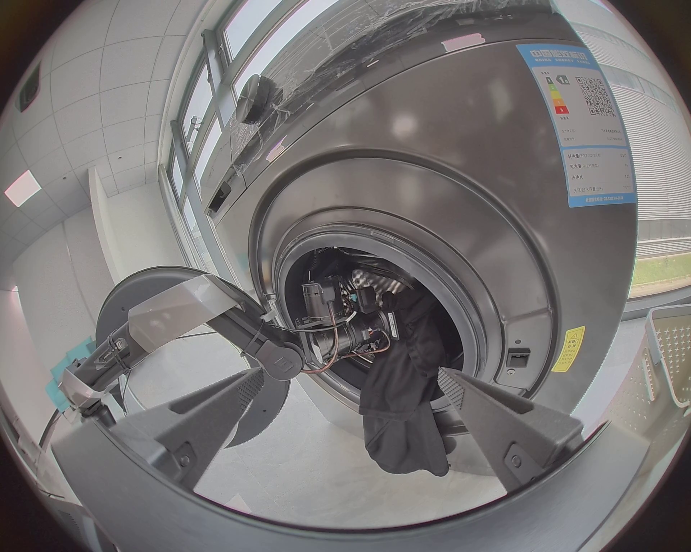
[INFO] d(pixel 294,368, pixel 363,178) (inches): 10
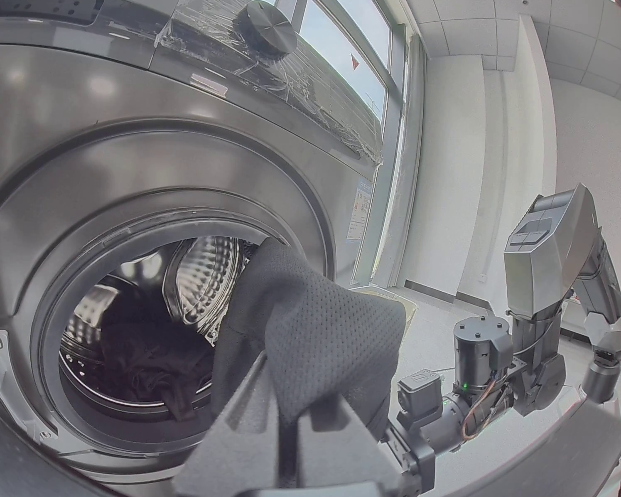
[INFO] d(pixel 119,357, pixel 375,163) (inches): 23
